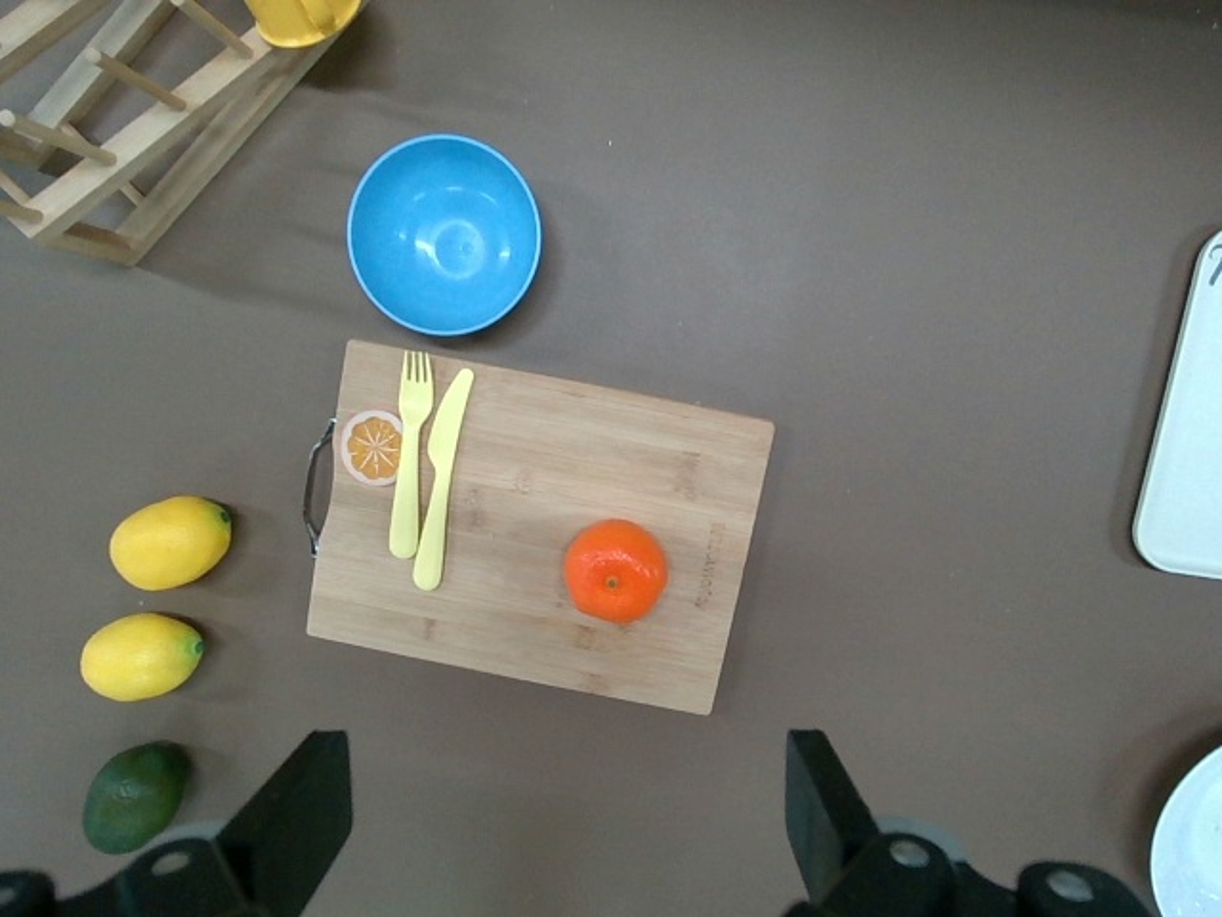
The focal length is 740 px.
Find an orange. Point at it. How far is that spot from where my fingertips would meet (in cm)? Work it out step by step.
Where the fingertips would meet: at (570, 746), depth ≈ 16.4 cm
Orange: at (617, 572), depth ≈ 52.0 cm
Ahead = object depth − fingertip depth = 52.0 − 16.4 = 35.6 cm
Right of the fingertips ≈ 1.1 cm
Down from the fingertips ≈ 1.2 cm
Straight-line distance = √(ahead² + right² + down²) = √(35.6² + 1.1² + 1.2²) = 35.6 cm
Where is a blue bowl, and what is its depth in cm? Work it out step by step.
Pixel: (443, 214)
Opposite edges: (444, 136), (444, 335)
Size in the image = 335 − 136 = 199 px
Real size ≈ 13.6 cm
Depth = focal length × real size ÷ size in the image = 740 × 13.6 ÷ 199 = 50.6 cm
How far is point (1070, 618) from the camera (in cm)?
58.6
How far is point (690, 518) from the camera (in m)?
0.57
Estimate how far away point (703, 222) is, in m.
0.56
